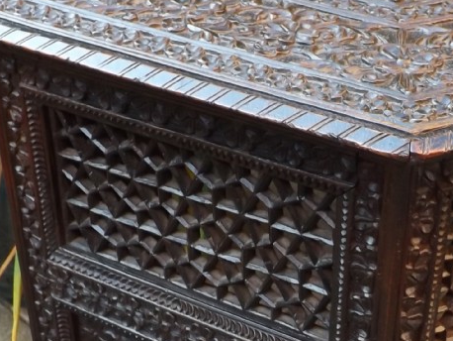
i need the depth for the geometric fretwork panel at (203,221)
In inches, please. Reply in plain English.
Along the camera's viewing axis, the geometric fretwork panel at (203,221) is 35.0 inches out.
